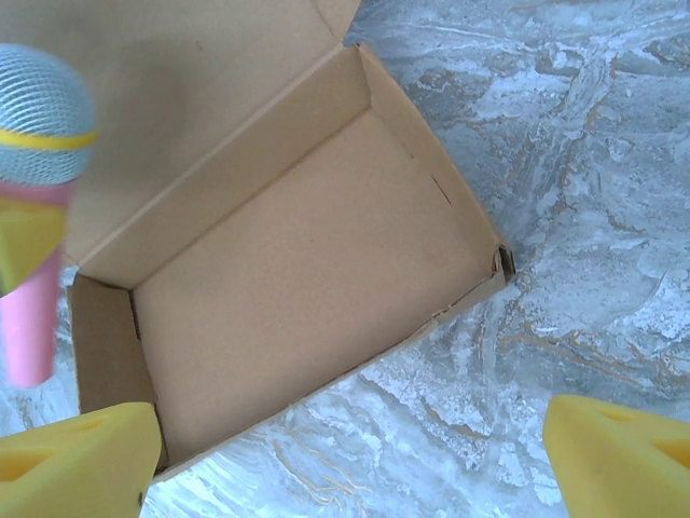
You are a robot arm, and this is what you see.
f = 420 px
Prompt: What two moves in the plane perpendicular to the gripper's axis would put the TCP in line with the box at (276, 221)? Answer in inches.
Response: Move the gripper 2.1 inches to the left and 1.5 inches down.

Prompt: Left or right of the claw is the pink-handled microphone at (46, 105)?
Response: Left, as far as I can tell.

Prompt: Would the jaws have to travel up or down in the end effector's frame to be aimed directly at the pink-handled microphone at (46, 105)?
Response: It's up in the gripper's frame.

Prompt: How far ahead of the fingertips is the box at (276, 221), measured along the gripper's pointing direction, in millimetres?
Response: 231 millimetres from the fingertips.

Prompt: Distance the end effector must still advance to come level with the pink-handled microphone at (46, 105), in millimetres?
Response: 113 millimetres more.

